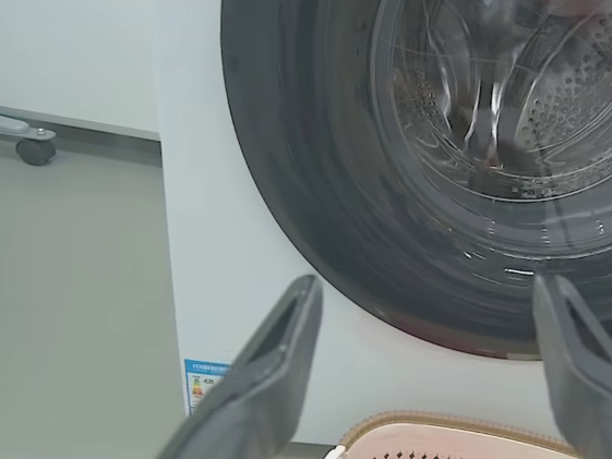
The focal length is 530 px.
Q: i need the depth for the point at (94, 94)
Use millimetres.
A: Roughly 1258 mm.
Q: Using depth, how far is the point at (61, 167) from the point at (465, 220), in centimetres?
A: Roughly 100.1 cm.
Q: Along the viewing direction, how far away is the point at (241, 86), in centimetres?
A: Roughly 39.1 cm.
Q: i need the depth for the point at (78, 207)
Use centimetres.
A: Roughly 108.1 cm.
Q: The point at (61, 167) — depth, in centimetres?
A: Roughly 121.9 cm.
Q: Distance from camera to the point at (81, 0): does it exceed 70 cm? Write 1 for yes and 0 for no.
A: 1
